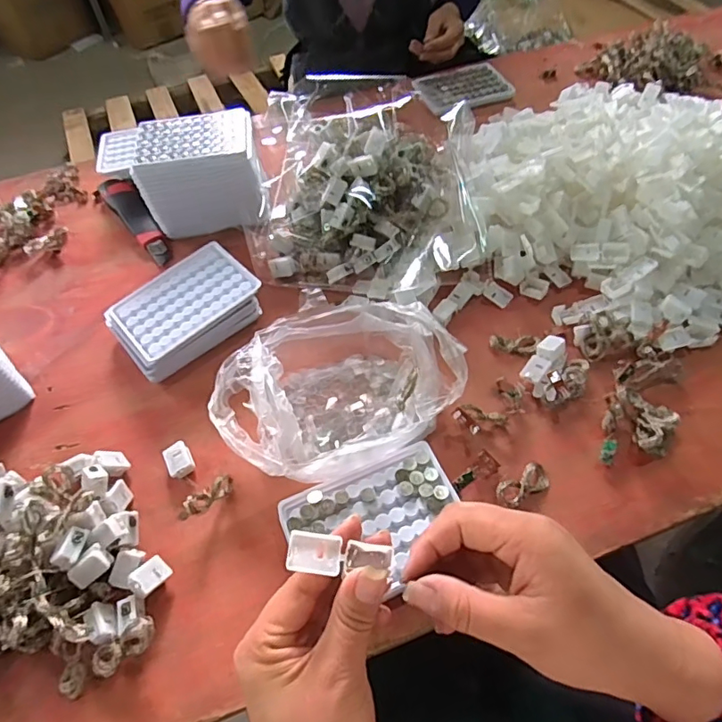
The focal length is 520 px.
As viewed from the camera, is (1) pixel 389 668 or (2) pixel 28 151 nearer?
(1) pixel 389 668

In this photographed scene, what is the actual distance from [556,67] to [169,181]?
616 mm

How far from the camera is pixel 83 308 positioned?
57.8 centimetres

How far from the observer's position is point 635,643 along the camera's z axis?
23.8 centimetres

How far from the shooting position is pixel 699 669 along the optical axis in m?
0.24

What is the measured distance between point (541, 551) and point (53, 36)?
263.8 centimetres

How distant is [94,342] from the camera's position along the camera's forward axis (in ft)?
1.80

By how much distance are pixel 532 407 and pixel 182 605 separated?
330 mm

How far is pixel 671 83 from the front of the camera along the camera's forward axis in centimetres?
72.8

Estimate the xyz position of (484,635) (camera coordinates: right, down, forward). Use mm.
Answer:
(58, 130, 247)

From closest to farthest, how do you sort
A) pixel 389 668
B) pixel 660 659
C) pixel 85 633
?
pixel 660 659
pixel 85 633
pixel 389 668

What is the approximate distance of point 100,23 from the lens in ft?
6.92

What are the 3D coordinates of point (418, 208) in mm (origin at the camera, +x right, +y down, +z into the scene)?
(62, -165, 563)

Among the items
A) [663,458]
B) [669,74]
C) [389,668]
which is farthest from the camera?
[669,74]

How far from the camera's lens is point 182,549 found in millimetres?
412

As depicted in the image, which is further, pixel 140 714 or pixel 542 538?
pixel 140 714

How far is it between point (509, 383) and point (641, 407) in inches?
4.40

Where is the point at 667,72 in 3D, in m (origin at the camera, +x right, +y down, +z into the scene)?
(0.425, -0.401, 0.724)

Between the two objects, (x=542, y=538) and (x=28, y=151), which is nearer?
(x=542, y=538)

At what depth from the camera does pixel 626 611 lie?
0.24 meters

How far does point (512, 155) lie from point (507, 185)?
0.07 metres

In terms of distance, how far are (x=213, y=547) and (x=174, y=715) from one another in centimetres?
11.0

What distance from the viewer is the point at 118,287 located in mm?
595
